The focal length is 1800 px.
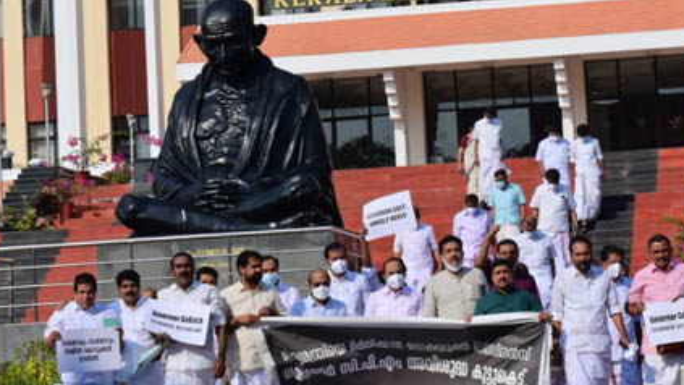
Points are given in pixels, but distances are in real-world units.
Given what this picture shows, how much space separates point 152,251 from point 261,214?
4.01ft

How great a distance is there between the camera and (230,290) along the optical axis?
43.8 ft

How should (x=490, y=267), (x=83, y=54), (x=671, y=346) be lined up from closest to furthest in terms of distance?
1. (x=671, y=346)
2. (x=490, y=267)
3. (x=83, y=54)

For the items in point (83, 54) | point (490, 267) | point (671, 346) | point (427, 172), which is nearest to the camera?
point (671, 346)

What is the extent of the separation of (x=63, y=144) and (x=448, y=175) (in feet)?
35.2

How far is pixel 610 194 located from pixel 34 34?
617 inches

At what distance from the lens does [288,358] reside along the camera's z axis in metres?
13.0

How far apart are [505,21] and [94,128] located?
9.30 metres

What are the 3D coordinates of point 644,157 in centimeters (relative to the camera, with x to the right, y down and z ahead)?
(473, -54, 2795)

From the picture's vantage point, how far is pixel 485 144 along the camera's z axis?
2354 cm

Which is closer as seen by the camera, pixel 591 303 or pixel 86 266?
pixel 591 303

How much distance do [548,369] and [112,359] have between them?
3112 millimetres

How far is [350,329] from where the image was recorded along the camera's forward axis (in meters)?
12.9

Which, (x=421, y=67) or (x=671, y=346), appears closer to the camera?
(x=671, y=346)

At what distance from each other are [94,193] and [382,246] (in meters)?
6.76

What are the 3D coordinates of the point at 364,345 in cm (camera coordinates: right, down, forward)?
(16, 110, 1292)

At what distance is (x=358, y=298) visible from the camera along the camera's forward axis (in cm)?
1566

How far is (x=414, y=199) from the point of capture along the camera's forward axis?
88.4 feet

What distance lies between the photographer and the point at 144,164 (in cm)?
3005

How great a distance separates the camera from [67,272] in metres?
22.4

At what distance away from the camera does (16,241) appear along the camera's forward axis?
26156mm

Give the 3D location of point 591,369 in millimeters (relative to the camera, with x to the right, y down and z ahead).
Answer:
(1798, 1279, 12944)

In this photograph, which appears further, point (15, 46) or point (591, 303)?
point (15, 46)
